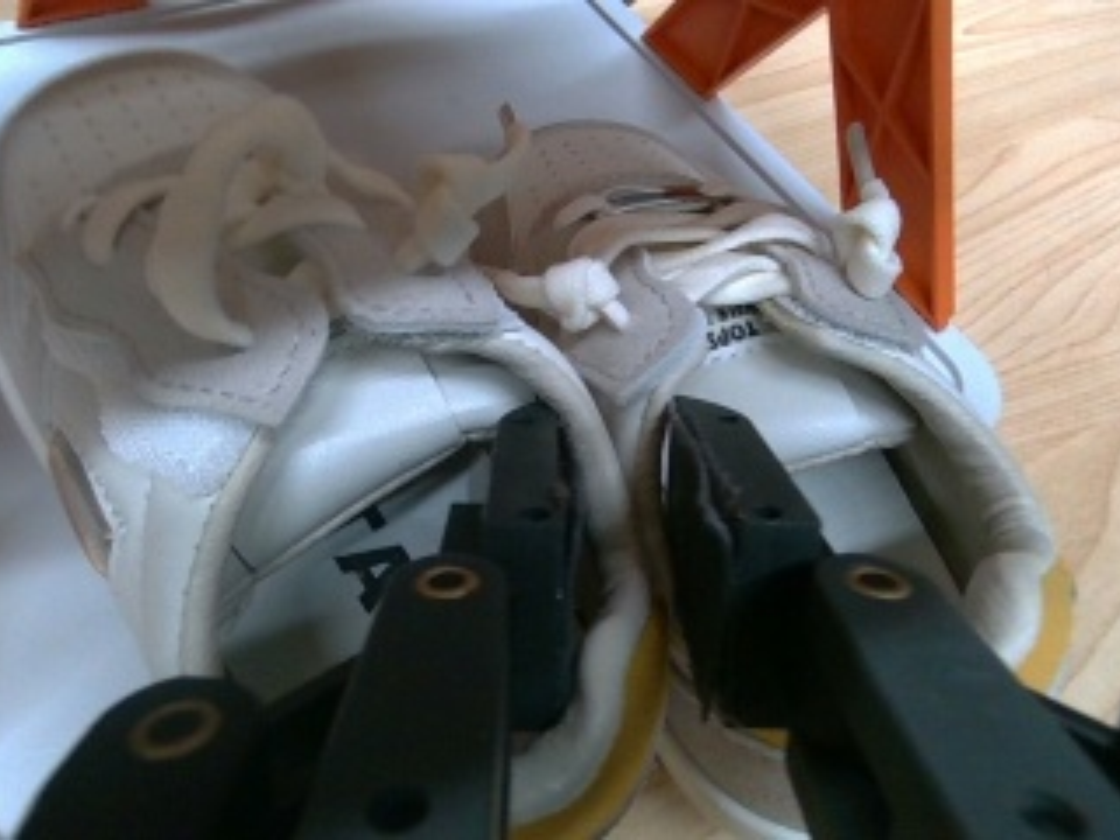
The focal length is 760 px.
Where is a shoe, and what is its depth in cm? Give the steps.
Location: (267, 362)
Edge pixels: (76, 527), (580, 379)
Apparent span = √((580 - 76)² + (527 - 379)²) = 525 px
Physical span ≈ 6.4 cm
Distance = focal length × physical span / apparent span = 760 × 6.4 / 525 = 9.3 cm
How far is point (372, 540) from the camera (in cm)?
10.7
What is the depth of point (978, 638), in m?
0.06
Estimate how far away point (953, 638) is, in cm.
6.2
